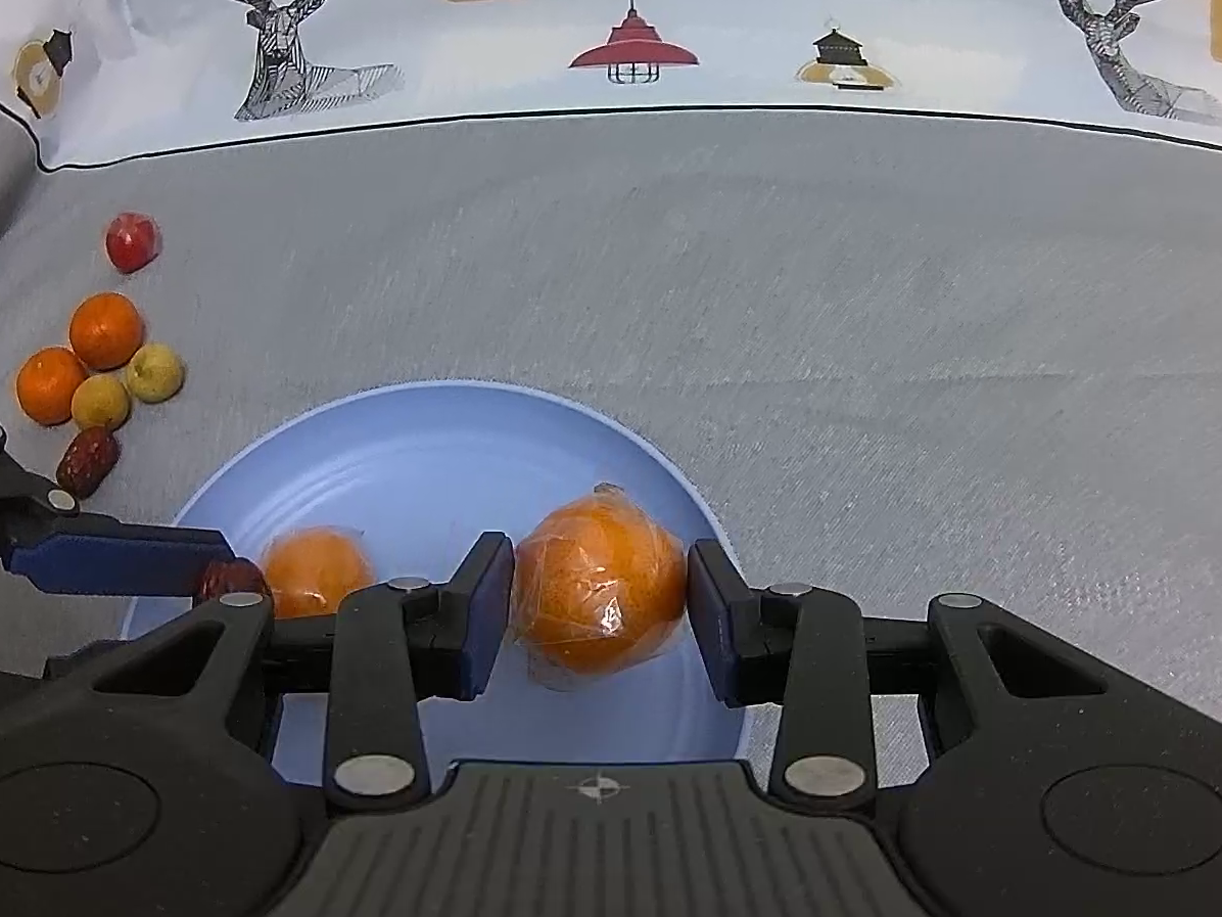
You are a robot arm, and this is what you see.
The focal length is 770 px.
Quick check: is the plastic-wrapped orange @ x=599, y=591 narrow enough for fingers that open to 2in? yes
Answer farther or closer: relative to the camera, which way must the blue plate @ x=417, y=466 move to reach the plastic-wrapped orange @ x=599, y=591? closer
